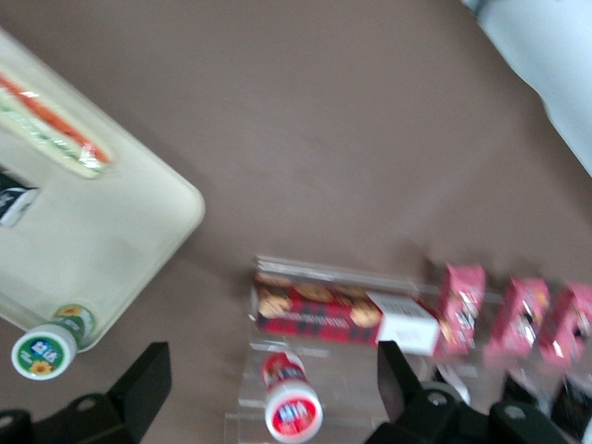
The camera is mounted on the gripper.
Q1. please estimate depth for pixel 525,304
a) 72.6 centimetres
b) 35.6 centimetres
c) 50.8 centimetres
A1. c) 50.8 centimetres

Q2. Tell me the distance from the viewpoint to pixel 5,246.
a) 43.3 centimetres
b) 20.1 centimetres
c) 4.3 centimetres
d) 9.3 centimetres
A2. a) 43.3 centimetres

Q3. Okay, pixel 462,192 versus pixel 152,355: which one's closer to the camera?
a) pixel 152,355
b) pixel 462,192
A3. a) pixel 152,355

